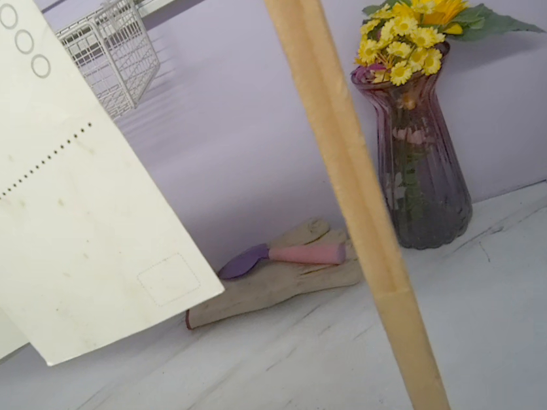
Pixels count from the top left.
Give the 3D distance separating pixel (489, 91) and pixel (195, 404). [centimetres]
It's about 49.5 cm.
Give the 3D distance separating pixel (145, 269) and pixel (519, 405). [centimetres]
It's about 39.3 cm.
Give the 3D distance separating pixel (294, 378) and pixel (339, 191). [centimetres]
It's about 41.1 cm.
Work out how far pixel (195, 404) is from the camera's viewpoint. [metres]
0.504 m or so.
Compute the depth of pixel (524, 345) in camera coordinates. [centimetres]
46.7 cm or so.
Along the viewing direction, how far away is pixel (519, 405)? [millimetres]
Depth: 422 mm.
